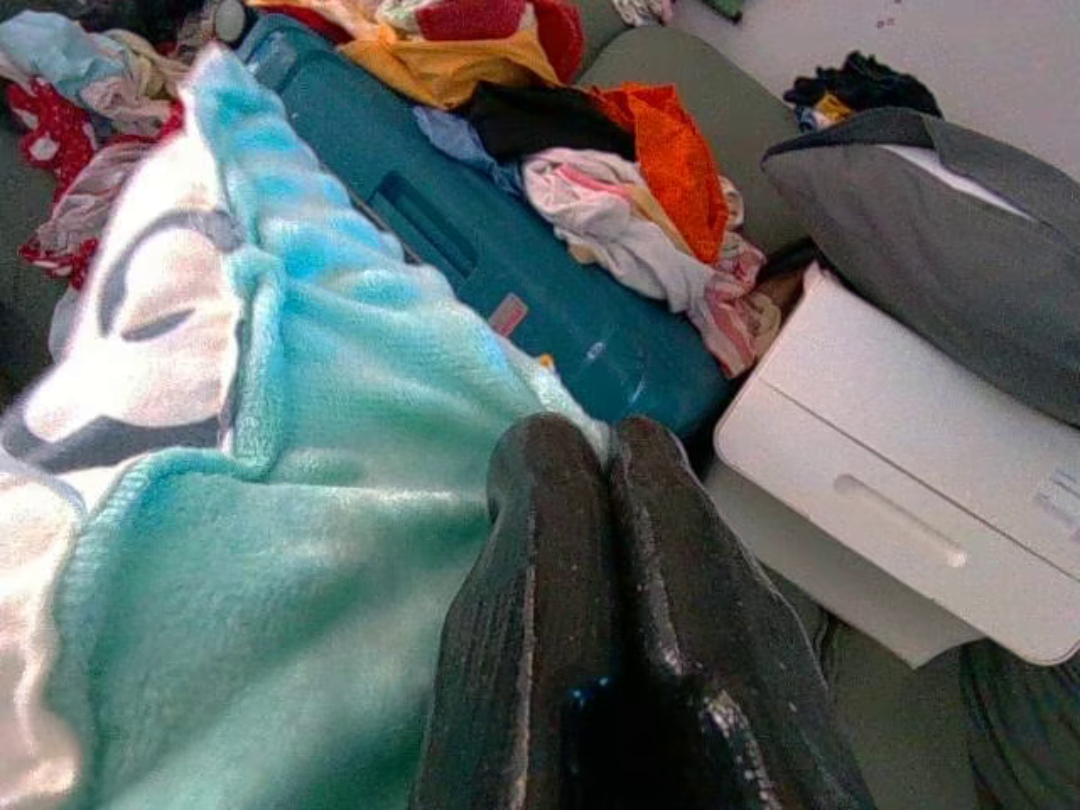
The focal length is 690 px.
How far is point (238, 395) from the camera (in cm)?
10.6
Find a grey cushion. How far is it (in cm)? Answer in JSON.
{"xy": [981, 277], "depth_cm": 54.0}
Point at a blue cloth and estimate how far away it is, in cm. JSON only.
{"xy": [451, 134], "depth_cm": 69.9}
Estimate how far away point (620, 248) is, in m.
0.698
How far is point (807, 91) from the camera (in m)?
1.165
